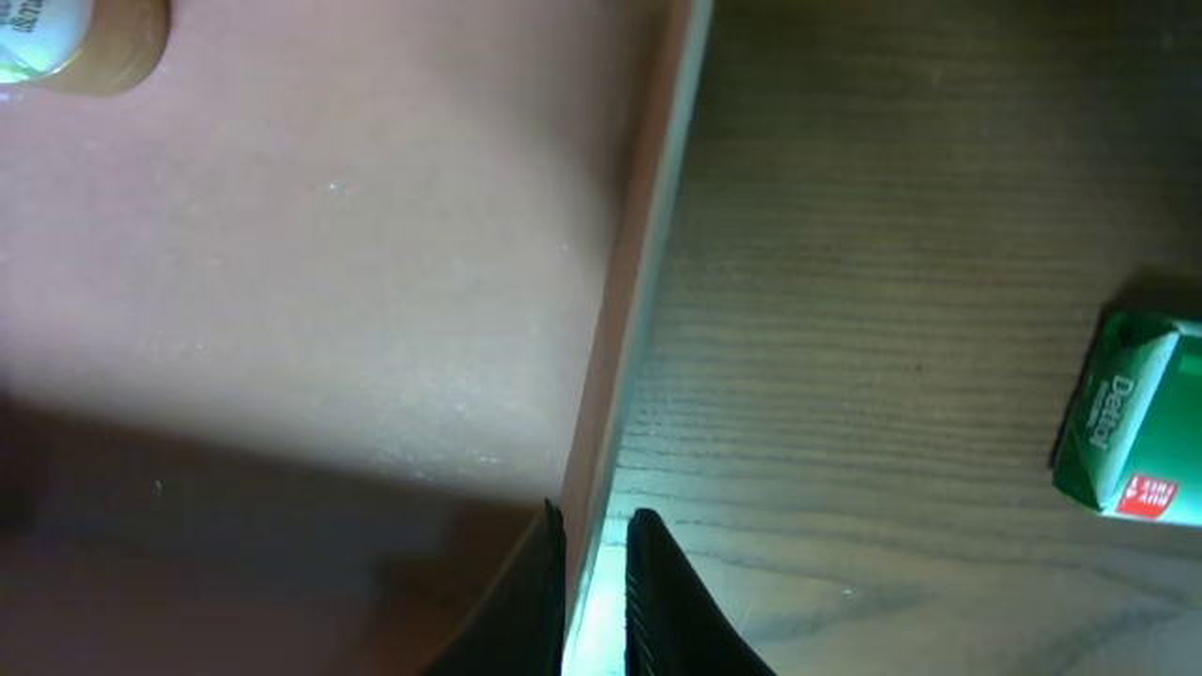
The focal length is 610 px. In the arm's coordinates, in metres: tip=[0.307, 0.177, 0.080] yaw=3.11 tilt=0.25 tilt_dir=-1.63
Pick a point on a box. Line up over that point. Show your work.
Box: at (1129, 449)
Where the gripper would land: (595, 399)
Error right in the picture ≈ 0.144 m
Error up in the picture ≈ -0.008 m
Picture right, in the arm's axes = (cos(yaw), sin(yaw)) = (cos(3.11), sin(3.11)) = (-1.000, 0.032)
Picture up, in the arm's axes = (-sin(yaw), cos(yaw)) = (-0.032, -1.000)
Move = error right × picture right + error up × picture up = 0.144 × (-1.000, 0.032) + (-0.008) × (-0.032, -1.000) = (-0.144, 0.013) m
Goal = tip + move = (0.307, 0.177) + (-0.144, 0.013) = (0.163, 0.190) m
Length of the move = √((-0.144)² + 0.013²) = 0.145 m
Lined up already (within 0.02 m)? 0.145 ≥ 0.02, so no
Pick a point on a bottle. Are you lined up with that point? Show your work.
Bottle: at (81, 46)
Where the gripper would land: (595, 399)
Error right in the picture ≈ -0.119 m
Error up in the picture ≈ 0.091 m
Picture right, in the arm's axes = (cos(yaw), sin(yaw)) = (cos(3.11), sin(3.11)) = (-1.000, 0.032)
Picture up, in the arm's axes = (-sin(yaw), cos(yaw)) = (-0.032, -1.000)
Move = error right × picture right + error up × picture up = -0.119 × (-1.000, 0.032) + 0.091 × (-0.032, -1.000) = (0.116, -0.095) m
Goal = tip + move = (0.307, 0.177) + (0.116, -0.095) = (0.423, 0.082) m
Length of the move = √(0.116² + (-0.095)²) = 0.150 m
Lined up (within 0.02 m)? 0.150 ≥ 0.02, so no
